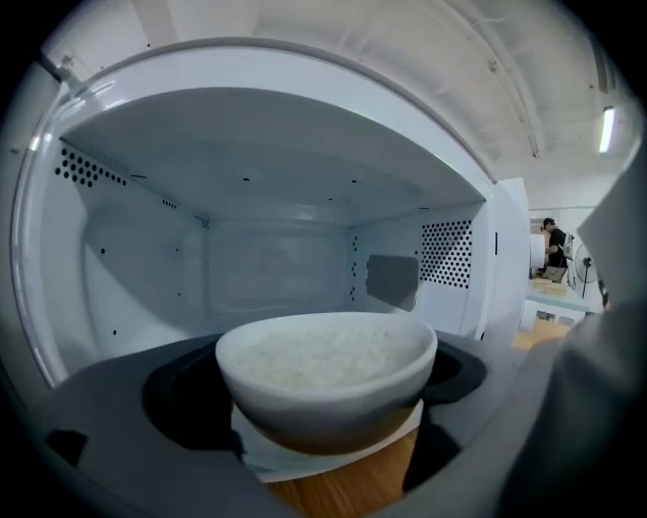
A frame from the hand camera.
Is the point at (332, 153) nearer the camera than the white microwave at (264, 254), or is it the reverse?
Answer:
The point at (332, 153) is closer to the camera.
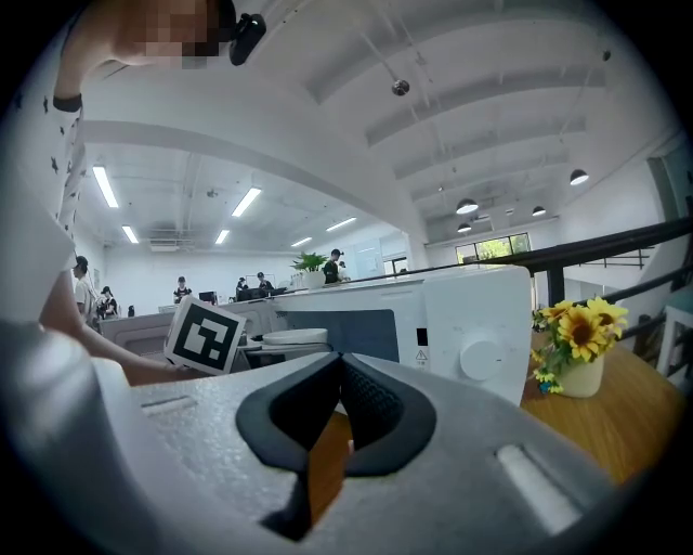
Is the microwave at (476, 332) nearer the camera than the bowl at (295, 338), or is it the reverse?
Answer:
The microwave is closer to the camera.
